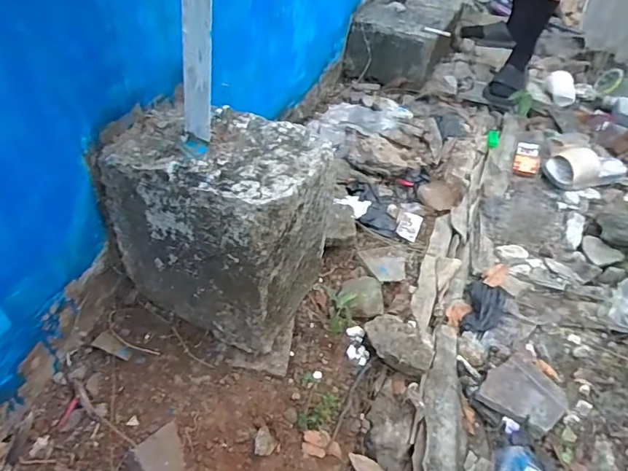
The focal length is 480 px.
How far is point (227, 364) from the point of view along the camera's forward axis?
767 millimetres

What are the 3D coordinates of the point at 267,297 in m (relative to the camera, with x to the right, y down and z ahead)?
(-0.066, 0.089, 0.683)

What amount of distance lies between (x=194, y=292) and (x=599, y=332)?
2.544ft

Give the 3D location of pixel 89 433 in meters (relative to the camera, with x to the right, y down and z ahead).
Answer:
(-0.328, 0.290, 0.700)

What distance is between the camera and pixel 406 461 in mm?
770

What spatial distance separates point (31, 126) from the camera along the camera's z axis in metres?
0.588

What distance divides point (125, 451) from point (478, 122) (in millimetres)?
1196

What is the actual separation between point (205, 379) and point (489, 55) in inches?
58.92

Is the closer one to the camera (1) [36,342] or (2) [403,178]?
(1) [36,342]

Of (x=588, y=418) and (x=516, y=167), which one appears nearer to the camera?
(x=588, y=418)

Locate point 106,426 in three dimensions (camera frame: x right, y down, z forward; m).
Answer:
(-0.308, 0.282, 0.706)

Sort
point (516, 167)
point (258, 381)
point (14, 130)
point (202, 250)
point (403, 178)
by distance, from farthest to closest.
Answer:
1. point (516, 167)
2. point (403, 178)
3. point (258, 381)
4. point (202, 250)
5. point (14, 130)

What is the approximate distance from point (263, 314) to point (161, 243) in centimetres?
18.5

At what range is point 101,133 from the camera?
2.214 feet

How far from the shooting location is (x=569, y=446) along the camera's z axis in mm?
792

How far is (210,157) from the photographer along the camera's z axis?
66.0cm

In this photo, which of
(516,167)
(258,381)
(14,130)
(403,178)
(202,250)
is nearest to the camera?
(14,130)

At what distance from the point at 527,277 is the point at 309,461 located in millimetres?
622

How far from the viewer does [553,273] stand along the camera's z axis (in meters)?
1.050

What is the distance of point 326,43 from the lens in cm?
130.5

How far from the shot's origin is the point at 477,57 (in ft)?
5.526

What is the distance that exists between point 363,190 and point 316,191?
1.333ft

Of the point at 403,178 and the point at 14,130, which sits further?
the point at 403,178
